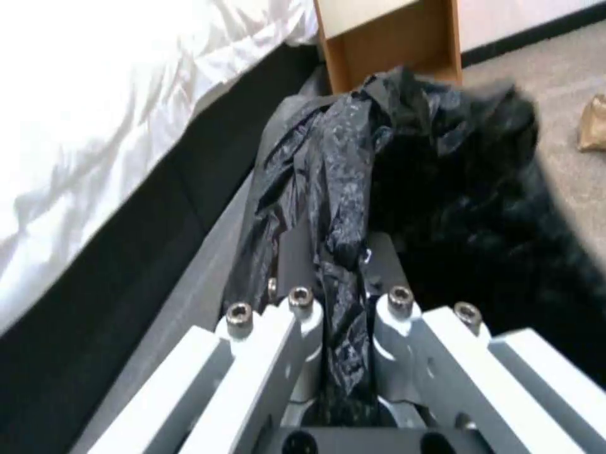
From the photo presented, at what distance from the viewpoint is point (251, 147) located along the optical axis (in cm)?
69.7

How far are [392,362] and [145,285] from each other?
0.40m

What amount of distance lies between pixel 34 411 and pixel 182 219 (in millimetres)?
250

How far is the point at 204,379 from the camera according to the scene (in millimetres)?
75

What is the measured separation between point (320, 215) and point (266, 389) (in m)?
0.06

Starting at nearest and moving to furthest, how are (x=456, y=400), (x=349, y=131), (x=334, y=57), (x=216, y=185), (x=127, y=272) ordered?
1. (x=456, y=400)
2. (x=349, y=131)
3. (x=127, y=272)
4. (x=216, y=185)
5. (x=334, y=57)

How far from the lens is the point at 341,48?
119.8 cm

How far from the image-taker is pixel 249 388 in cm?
6.7

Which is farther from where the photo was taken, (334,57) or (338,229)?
(334,57)

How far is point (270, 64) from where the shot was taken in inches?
32.83

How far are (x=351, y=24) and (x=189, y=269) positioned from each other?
79.0 cm

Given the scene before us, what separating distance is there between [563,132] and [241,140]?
74.6 cm

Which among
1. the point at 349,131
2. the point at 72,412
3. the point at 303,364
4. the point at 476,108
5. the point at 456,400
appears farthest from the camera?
the point at 72,412

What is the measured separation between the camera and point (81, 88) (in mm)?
292

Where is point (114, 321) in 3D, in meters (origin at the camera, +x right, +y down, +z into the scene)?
(-0.222, 0.085, 0.361)

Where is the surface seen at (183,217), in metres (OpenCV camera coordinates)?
(-0.188, -0.010, 0.486)

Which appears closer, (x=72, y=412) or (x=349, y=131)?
(x=349, y=131)

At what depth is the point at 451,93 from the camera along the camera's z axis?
16.7 cm

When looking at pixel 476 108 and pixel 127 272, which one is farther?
pixel 127 272

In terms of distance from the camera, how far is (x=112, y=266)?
365mm

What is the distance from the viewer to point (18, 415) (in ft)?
0.89

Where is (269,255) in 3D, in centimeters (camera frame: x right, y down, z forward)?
(-1.5, 1.0, 13.7)

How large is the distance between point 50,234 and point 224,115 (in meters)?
0.39
